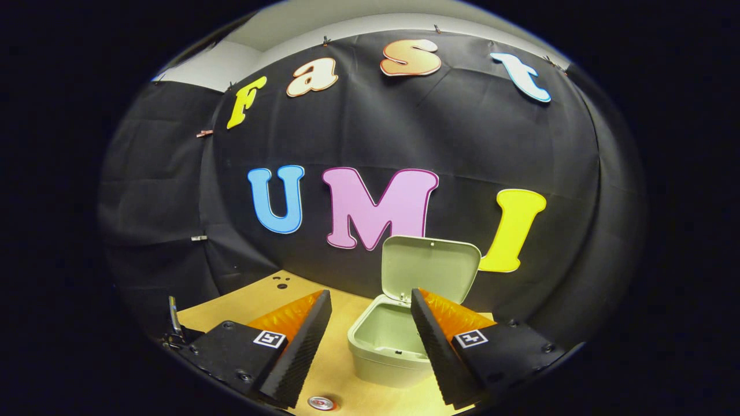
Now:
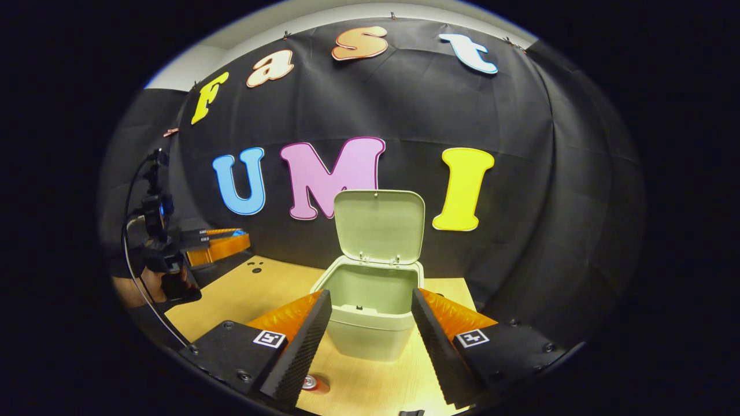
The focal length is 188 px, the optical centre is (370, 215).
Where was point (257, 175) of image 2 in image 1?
[295, 195]
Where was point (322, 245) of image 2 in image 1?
[357, 274]
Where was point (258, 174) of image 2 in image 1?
[296, 194]
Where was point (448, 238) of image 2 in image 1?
[486, 278]
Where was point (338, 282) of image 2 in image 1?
[374, 320]
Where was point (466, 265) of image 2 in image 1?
[496, 302]
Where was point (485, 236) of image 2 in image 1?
[522, 276]
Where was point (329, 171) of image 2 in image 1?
[375, 202]
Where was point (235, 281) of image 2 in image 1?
[257, 293]
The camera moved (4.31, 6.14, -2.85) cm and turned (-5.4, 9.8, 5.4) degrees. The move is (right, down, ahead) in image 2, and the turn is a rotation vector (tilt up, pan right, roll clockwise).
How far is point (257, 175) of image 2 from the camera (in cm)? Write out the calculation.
In image 1: (295, 195)
Lens distortion: too large to triangulate
Depth ≈ 59.6 cm
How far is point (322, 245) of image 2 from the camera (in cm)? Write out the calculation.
In image 1: (357, 274)
Lens distortion: too large to triangulate
Depth ≈ 70.5 cm
